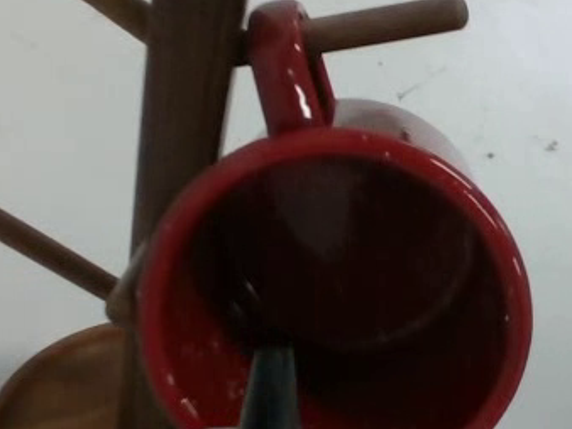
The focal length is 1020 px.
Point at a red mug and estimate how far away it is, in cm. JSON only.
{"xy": [335, 242], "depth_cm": 31.5}
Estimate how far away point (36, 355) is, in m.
0.467
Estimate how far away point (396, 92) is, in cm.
64.8
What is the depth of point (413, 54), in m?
0.673
